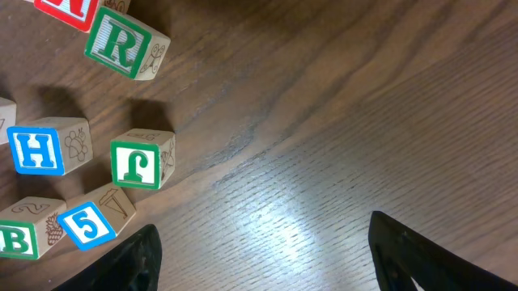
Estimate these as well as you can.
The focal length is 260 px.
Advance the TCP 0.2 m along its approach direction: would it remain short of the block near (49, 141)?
no
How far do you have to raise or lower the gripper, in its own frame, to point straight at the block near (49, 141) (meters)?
That's 0.009 m up, gripper frame.
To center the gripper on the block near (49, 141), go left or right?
That's left.
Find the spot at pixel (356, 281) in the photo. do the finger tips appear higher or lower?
The finger tips are higher in the photo.
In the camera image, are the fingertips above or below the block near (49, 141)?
In the camera image, the fingertips are below the block near (49, 141).
